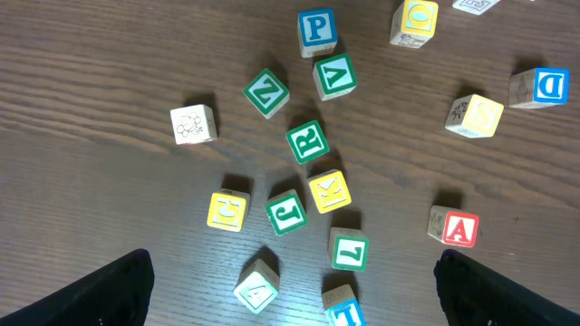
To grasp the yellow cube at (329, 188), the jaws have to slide right.
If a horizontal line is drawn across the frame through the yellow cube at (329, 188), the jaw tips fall below it.
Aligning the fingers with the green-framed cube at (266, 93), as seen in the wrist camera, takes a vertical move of 1.5 centimetres up.
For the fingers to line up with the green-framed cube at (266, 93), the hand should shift 2.1 centimetres left.
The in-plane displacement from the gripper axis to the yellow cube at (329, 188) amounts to 3.3 centimetres right and 6.0 centimetres down.
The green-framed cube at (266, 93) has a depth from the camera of 25.3 centimetres.
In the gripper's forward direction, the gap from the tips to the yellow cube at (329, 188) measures 15.0 centimetres.
